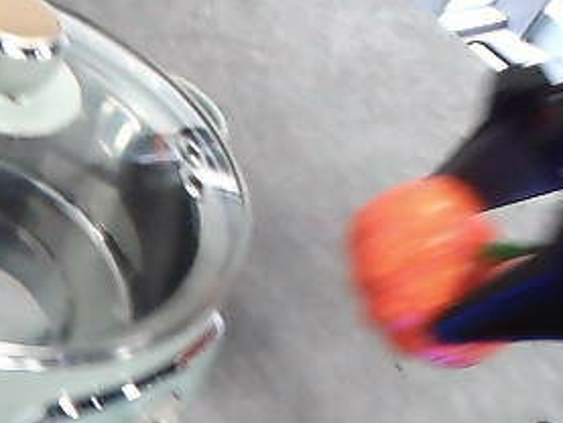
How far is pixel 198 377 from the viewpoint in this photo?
0.394 metres

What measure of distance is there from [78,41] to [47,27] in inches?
4.61

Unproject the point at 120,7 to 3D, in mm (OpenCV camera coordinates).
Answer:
(-140, -177, 806)

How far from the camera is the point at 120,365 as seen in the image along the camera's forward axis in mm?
334

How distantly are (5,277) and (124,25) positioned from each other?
35.2 centimetres

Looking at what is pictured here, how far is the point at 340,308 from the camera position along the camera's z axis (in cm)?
62.9

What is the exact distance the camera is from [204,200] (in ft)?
1.419

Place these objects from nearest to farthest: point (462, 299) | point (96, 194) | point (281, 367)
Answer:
1. point (462, 299)
2. point (96, 194)
3. point (281, 367)

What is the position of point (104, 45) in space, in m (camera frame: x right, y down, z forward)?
(-0.091, -0.085, 0.477)

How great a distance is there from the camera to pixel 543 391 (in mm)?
659

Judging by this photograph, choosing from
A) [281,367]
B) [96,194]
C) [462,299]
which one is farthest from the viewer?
[281,367]

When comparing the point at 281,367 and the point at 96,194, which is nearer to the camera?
the point at 96,194

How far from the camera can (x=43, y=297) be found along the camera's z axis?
48.7 cm

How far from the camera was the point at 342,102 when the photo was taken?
855 mm

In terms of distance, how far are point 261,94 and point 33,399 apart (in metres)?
0.515

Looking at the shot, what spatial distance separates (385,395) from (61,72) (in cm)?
31.1

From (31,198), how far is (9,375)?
0.196 meters

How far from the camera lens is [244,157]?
718 millimetres

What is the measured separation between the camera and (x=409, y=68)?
0.973 meters

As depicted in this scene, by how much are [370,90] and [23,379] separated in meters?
0.637

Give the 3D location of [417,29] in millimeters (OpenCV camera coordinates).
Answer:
(151, -203, 1064)

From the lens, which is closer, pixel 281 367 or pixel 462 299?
pixel 462 299
